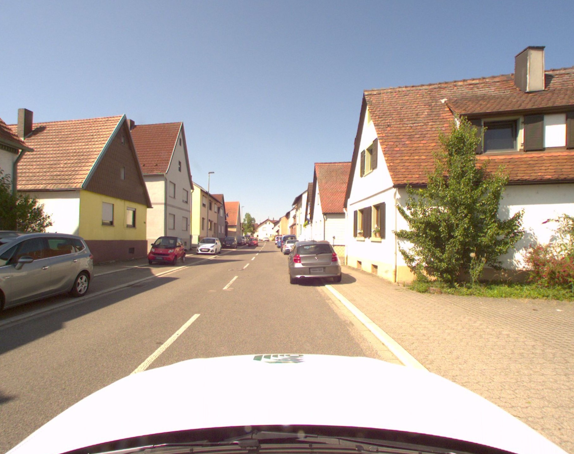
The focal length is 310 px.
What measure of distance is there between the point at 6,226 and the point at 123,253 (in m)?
8.96

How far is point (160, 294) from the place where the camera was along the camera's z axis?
27.2ft

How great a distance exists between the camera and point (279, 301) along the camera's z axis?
7.47 metres

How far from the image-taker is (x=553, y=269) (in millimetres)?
7890

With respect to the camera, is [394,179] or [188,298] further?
[394,179]

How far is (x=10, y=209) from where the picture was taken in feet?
31.2

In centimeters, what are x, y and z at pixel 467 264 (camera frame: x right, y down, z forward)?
(516, 108, 903)

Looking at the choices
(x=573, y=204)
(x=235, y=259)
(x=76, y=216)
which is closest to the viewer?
(x=573, y=204)

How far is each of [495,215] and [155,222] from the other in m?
23.1

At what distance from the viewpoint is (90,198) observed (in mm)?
14896

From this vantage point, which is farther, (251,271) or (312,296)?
(251,271)

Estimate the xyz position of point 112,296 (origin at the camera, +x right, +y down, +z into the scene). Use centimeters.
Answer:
(-479, 188, 816)

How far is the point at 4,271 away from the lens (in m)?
5.50

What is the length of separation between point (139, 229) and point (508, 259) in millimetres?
19459

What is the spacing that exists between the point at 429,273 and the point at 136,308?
27.8 ft

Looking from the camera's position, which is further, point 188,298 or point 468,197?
point 468,197

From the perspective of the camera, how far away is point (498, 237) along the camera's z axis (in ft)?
31.3

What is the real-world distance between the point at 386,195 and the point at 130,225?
1563 centimetres

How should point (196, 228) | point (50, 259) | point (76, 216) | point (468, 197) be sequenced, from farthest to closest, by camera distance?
point (196, 228) → point (76, 216) → point (468, 197) → point (50, 259)

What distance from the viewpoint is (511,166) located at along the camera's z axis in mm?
9716

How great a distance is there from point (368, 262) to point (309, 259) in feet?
13.9

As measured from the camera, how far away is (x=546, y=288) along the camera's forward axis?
8.15 m

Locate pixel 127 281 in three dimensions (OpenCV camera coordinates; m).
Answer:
(-5.69, 1.91, 10.62)
